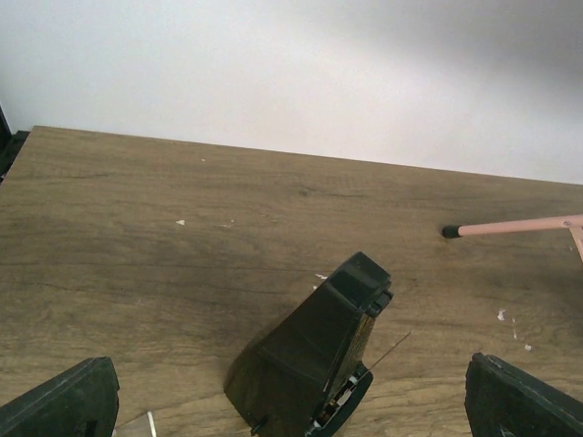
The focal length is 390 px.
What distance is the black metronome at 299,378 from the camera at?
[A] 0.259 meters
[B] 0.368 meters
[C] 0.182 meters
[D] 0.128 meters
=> [A] 0.259 meters
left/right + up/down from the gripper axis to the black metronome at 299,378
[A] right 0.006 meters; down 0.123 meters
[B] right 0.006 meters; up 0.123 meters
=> [A] right 0.006 meters; down 0.123 meters
